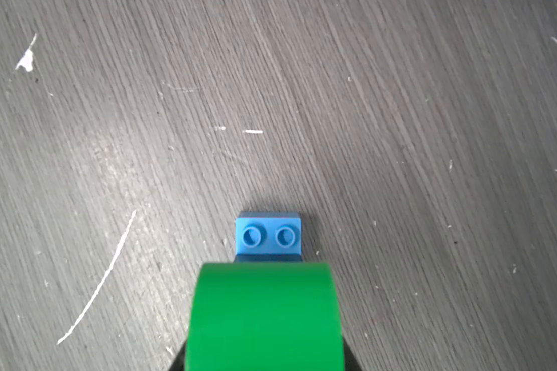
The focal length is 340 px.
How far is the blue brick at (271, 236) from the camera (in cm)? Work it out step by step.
Physical span ≈ 3.1 cm
Edge pixels: (235, 236), (302, 236)
Apparent span = 302 − 235 = 67 px
Distance from the camera = focal length × physical span / apparent span = 340 × 3.1 / 67 = 15.7 cm
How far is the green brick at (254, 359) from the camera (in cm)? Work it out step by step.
Physical span ≈ 3.2 cm
Edge pixels: (185, 359), (343, 359)
Apparent span = 343 − 185 = 158 px
Distance from the camera = focal length × physical span / apparent span = 340 × 3.2 / 158 = 6.9 cm
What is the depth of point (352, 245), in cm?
16.4
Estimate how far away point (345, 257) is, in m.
0.17
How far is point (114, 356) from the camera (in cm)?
16.9
